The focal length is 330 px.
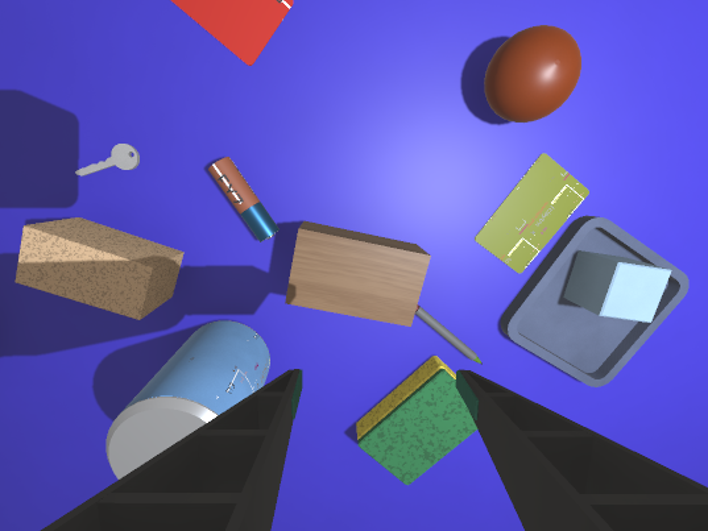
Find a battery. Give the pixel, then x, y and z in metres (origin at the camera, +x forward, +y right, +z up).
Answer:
(243, 198), at (0.242, -0.082, 0.050)

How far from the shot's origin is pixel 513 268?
286 mm

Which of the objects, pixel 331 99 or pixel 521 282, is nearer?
pixel 331 99

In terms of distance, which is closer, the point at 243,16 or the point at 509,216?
the point at 243,16

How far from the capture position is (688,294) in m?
0.30

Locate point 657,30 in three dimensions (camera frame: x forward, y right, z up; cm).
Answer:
(24.6, 22.4, 17.3)

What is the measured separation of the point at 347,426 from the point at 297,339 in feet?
0.34

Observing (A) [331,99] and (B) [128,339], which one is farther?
(B) [128,339]

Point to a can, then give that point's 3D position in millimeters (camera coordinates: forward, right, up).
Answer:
[189, 393], at (188, -94, -73)

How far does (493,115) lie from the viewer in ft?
0.83

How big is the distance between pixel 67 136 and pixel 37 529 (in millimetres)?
385

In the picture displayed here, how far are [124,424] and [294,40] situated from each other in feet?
0.88

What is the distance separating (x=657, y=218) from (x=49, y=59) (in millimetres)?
485

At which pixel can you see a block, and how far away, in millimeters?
(356, 274), 236 millimeters

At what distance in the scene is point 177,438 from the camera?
0.18m

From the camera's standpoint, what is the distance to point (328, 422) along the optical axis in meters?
0.32

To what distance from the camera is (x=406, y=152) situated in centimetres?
25.8

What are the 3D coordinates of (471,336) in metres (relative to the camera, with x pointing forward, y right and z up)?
(0.302, 0.106, -0.064)

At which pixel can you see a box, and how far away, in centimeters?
(98, 266), 21.7 centimeters

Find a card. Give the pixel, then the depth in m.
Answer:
(531, 214), 0.275 m

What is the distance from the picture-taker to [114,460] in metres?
0.19

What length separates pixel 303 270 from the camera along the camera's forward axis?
23.3cm

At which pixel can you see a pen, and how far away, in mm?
(446, 334), 291 mm
